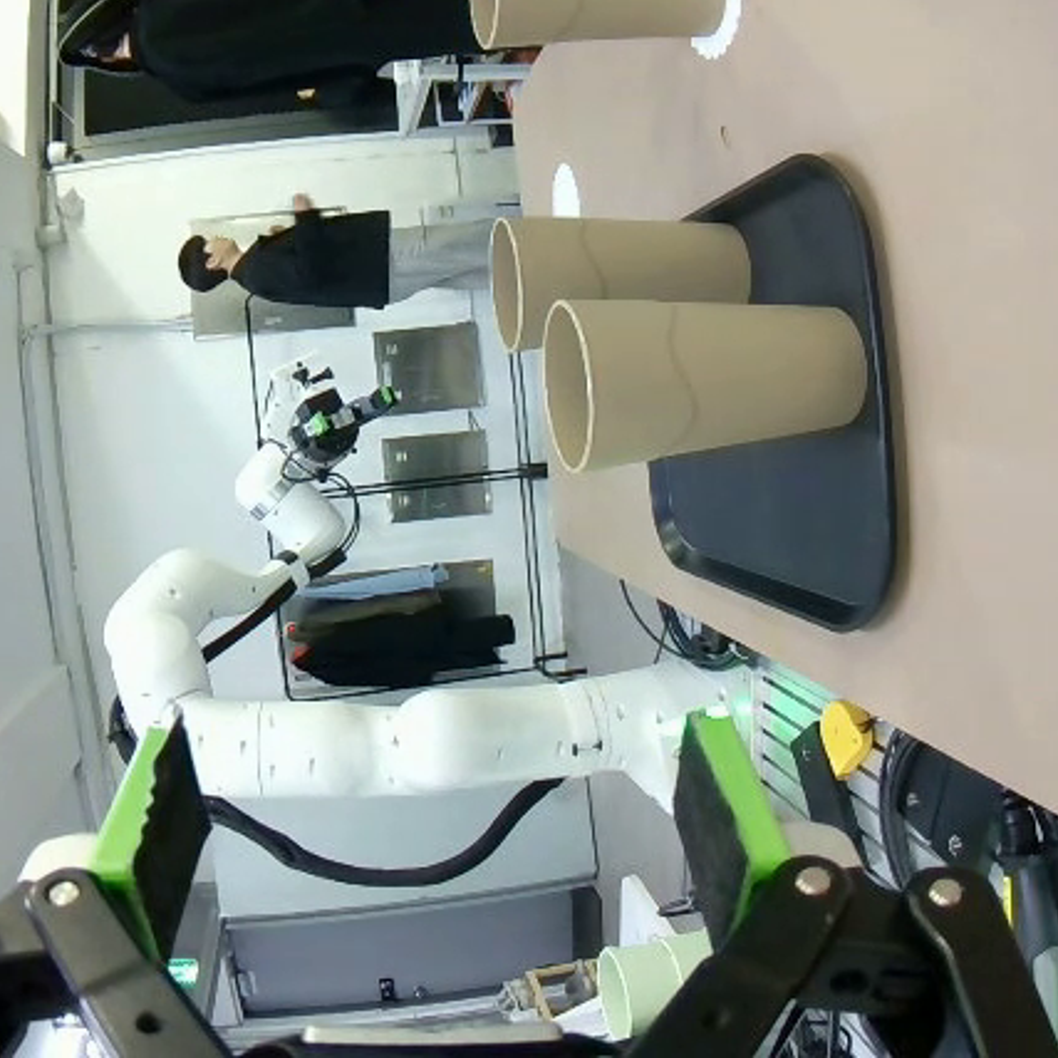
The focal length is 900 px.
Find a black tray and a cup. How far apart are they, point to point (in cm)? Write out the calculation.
Black tray: pixel (786, 524), depth ≈ 53.5 cm
Cup: pixel (543, 258), depth ≈ 52.3 cm
Offset across the image ≈ 22.3 cm
Depth offset = 53.5 - 52.3 = 1.2 cm
Total distance = sqrt(offset across the image^2 + depth offset^2) = sqrt(22.3^2 + 1.2^2) = 22.3 cm
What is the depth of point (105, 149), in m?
4.579
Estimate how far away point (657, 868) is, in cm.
350.1
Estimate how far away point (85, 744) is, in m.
4.482
